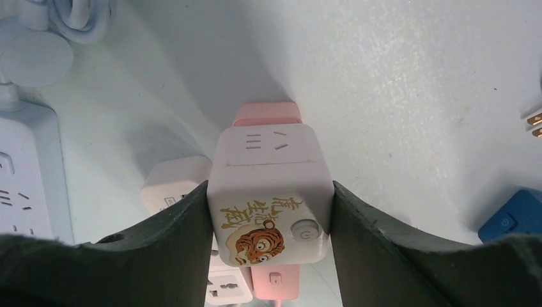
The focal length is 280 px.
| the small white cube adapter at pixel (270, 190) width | 5 cm |
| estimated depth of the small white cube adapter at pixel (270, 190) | 12 cm |
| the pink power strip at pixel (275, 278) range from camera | 25 cm |
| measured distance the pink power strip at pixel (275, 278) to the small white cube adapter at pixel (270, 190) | 17 cm |
